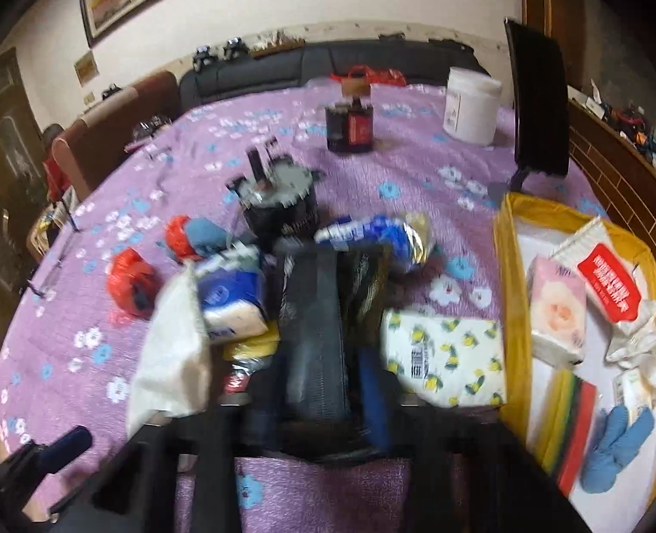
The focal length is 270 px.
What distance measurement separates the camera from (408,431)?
0.06 m

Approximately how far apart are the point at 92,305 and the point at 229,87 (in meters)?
1.49

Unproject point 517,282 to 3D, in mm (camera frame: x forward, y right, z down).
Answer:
(137, 121, 9)

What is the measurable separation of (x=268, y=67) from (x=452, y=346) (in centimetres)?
155.1

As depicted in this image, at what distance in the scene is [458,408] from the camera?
10.9cm

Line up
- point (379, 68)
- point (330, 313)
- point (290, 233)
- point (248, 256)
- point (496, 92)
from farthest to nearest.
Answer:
1. point (379, 68)
2. point (496, 92)
3. point (290, 233)
4. point (248, 256)
5. point (330, 313)

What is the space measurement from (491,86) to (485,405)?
1.257 feet

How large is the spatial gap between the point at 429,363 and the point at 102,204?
1.645 ft

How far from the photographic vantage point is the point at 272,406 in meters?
0.07

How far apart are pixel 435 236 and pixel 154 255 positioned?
0.878 feet

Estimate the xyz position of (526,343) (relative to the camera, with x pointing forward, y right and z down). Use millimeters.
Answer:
(107, 107, 39)

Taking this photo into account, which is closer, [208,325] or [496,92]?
[208,325]

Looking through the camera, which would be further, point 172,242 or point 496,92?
point 496,92

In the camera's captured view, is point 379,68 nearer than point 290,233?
No

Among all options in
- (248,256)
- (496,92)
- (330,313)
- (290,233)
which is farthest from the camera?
(496,92)

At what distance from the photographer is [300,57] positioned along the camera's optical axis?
3.573 ft

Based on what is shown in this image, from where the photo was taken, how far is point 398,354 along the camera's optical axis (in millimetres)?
123

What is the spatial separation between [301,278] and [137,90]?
1.77m

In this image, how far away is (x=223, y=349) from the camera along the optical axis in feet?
0.46

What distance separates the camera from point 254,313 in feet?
0.44

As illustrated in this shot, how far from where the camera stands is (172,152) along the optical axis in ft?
1.31

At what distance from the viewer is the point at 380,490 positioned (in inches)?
3.99

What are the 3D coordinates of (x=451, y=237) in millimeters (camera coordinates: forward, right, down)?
(207, 105, -26)
